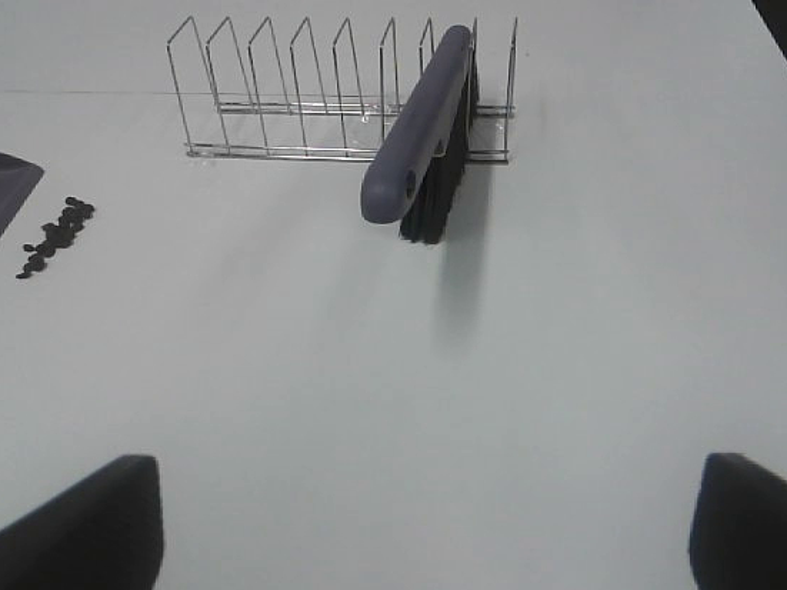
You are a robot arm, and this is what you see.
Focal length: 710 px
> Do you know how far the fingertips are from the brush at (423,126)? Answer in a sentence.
The brush at (423,126) lies roughly 0.38m from the fingertips.
